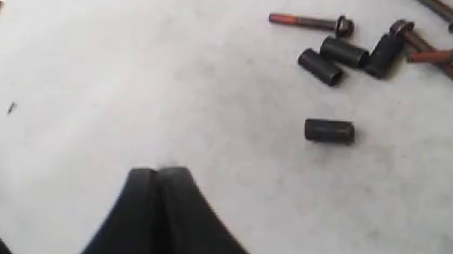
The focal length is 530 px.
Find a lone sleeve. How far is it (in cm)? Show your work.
Location: (329, 131)
Endpoints: (304, 129), (354, 133)
Apparent size = sqrt((354 - 304)**2 + (133 - 129)**2) = 50 px
Real size ~ 3.7 cm
Distance from the camera = focal length * real size / apparent size = 530 * 3.7 / 50 = 39.2 cm
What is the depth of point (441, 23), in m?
0.415
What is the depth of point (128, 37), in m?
0.560
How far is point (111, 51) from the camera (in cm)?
56.3
